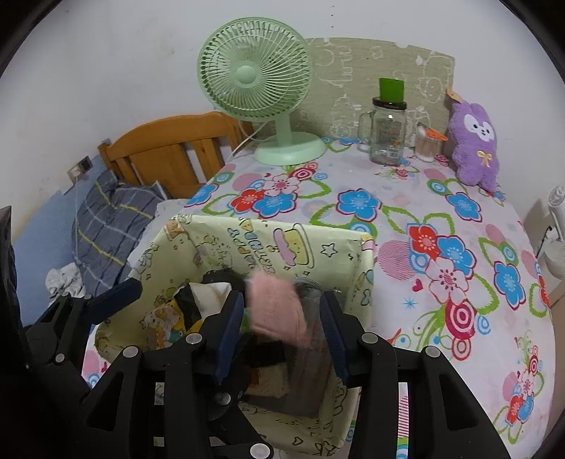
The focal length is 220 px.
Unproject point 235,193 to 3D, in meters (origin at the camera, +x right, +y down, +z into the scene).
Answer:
(-0.085, -0.091, 0.398)

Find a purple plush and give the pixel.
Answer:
(476, 149)

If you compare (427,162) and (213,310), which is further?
(427,162)

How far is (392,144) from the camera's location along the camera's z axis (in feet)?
1.187

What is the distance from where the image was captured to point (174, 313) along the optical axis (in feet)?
0.452

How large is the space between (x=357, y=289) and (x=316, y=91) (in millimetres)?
527

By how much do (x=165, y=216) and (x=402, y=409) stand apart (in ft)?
2.083

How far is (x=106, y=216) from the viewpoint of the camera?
72.9 cm

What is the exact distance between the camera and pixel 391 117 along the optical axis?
32.6 centimetres

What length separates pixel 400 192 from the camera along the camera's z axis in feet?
1.100

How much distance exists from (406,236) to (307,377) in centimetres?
23.0

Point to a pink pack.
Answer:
[279, 310]

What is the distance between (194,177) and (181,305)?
0.779 metres

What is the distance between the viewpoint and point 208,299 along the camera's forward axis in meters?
0.142

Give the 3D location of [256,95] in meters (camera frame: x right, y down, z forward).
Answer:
(-0.041, -0.251, 0.309)

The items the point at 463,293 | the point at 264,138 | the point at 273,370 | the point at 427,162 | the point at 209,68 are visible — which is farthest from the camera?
the point at 264,138

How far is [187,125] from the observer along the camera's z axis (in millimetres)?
601

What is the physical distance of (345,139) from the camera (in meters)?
0.510

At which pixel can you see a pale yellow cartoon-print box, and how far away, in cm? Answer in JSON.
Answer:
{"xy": [274, 228], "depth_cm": 17.7}

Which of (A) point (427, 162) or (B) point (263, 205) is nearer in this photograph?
(B) point (263, 205)
